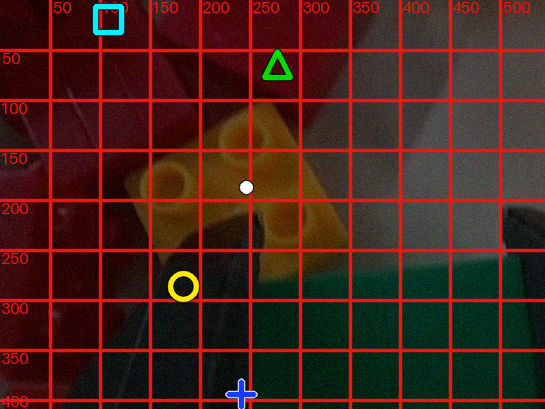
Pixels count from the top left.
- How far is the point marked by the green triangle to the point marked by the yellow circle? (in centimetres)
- The distance from the point marked by the green triangle to the point marked by the yellow circle is 5 cm.
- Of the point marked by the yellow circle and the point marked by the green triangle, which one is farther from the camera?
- Of the two, the point marked by the green triangle and the point marked by the yellow circle, the farther is the point marked by the green triangle.
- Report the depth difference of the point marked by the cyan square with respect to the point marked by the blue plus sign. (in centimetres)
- In this image, the point marked by the cyan square is behind the point marked by the blue plus sign by roughly 4 cm.
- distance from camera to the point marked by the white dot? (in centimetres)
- The depth of the point marked by the white dot is 11 cm.
